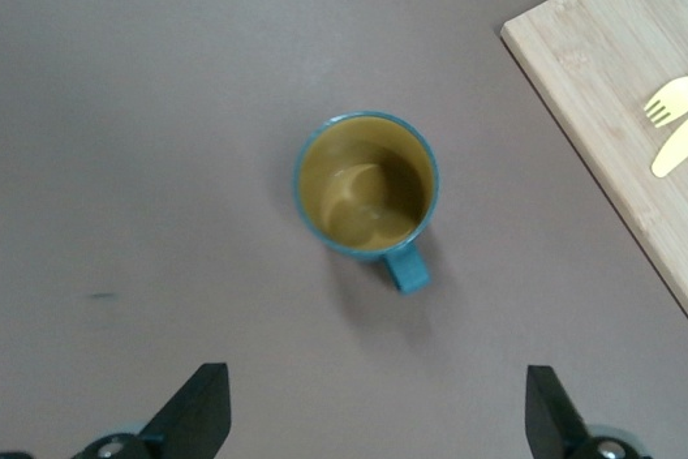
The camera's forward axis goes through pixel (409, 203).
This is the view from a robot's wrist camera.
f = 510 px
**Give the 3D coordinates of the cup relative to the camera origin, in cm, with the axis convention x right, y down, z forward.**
(-3.2, -1.5, 38.1)

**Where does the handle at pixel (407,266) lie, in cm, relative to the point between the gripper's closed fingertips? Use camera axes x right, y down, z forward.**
(0.9, -2.5, 13.4)

